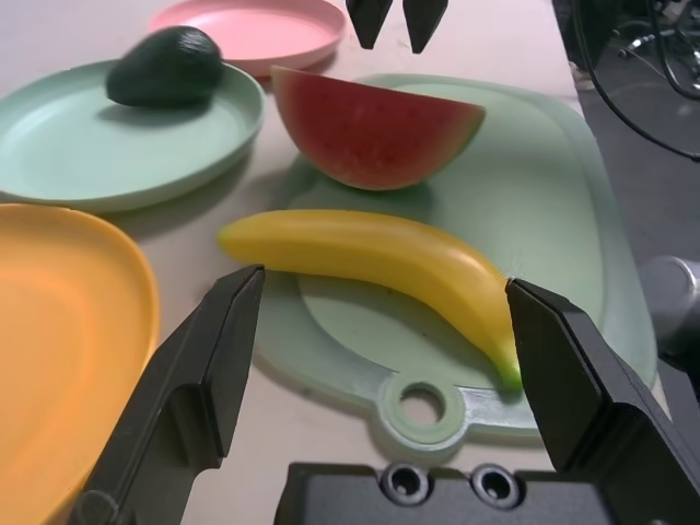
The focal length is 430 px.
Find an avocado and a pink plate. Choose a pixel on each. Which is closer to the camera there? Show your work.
Avocado: pixel (164, 69), depth ≈ 32.4 cm
Pink plate: pixel (257, 27), depth ≈ 48.0 cm
Comparison: 32.4 < 48.0
Closer: avocado
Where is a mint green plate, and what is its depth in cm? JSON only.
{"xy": [67, 152], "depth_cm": 31.0}
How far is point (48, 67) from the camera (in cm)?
41.0
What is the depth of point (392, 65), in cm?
43.7
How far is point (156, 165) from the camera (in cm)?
30.3
